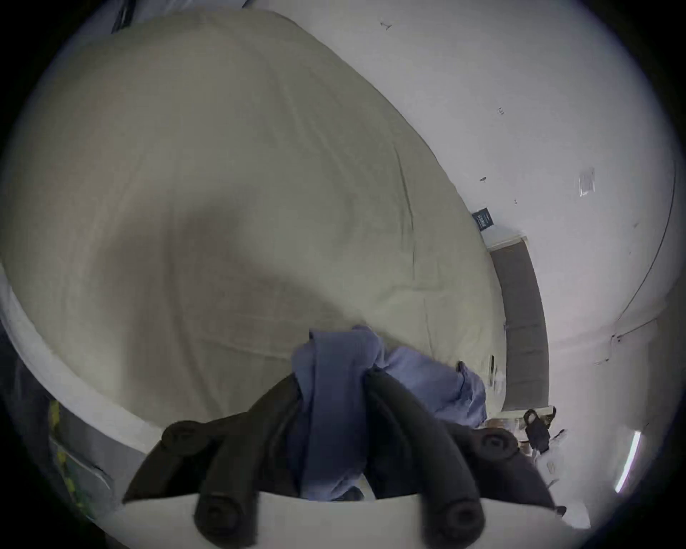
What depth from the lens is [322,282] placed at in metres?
0.213

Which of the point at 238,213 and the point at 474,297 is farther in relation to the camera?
the point at 474,297

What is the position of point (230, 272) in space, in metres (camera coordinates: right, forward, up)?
(-0.095, 0.153, 0.003)

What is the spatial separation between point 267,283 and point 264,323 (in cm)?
3.6

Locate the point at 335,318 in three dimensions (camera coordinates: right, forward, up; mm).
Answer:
(-9, 214, -46)

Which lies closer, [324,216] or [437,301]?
[324,216]

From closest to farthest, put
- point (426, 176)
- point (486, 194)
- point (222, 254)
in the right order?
1. point (222, 254)
2. point (426, 176)
3. point (486, 194)

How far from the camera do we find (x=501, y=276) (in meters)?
1.116

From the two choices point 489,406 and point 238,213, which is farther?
point 489,406

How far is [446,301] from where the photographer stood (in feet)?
1.369

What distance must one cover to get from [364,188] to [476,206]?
120.8 centimetres

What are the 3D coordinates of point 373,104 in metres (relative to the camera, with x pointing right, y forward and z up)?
(0.097, 0.502, 0.554)

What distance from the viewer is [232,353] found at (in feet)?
0.462

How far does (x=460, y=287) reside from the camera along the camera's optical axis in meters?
0.509

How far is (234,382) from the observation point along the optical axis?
0.135 meters

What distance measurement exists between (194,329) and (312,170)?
0.221 m

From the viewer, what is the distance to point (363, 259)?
10.30 inches

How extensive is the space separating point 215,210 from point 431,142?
112.2 cm

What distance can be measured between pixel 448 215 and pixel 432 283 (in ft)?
1.225

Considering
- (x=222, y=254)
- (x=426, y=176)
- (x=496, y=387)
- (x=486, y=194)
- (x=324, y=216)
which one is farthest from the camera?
(x=486, y=194)

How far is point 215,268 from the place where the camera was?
146 millimetres

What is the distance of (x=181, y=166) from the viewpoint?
13.1 cm

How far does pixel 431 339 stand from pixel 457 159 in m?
1.056
